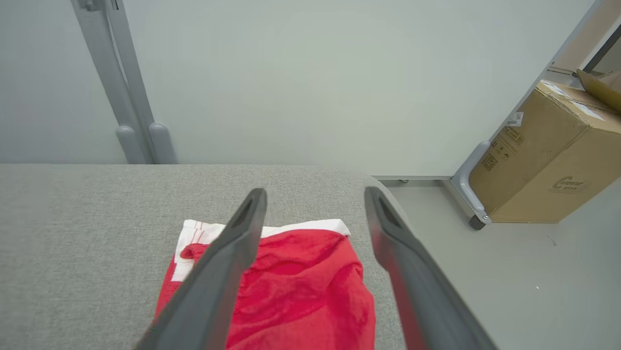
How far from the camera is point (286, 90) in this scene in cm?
56.1

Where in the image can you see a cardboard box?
[547, 155]

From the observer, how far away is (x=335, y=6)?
463 mm

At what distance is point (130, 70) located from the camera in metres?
0.486

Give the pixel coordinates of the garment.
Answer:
[306, 292]

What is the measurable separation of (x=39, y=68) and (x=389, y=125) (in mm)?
750

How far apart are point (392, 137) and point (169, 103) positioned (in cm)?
55.2

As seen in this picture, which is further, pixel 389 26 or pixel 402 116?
pixel 402 116

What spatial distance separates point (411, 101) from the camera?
1.993 ft

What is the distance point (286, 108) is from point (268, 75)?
0.082 metres

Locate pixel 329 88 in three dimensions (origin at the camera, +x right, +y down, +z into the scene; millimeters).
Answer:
(43, -192, 568)

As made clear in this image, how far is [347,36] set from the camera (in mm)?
498

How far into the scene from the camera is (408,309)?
0.228 ft

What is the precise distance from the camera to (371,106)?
606 mm

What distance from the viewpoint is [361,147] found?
694 mm

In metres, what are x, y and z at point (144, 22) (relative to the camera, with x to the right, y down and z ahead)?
(-0.294, -0.269, 0.441)

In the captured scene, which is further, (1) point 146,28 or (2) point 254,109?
(2) point 254,109

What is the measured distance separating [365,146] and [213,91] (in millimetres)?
404
